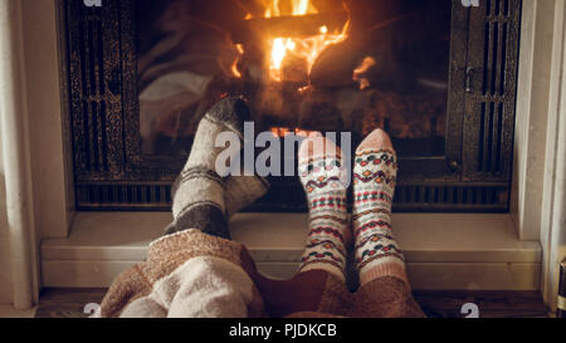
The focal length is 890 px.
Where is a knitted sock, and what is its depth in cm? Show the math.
Location: (375, 210)
Edges: (374, 131), (376, 278)
Apparent span = √((376 - 374)² + (278 - 131)²) = 147 px
Physical span ≈ 29.0 cm
Depth = focal length × physical span / apparent span = 890 × 29.0 / 147 = 175.6 cm
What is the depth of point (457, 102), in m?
1.853
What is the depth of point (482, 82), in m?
1.836
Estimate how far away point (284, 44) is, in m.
1.850
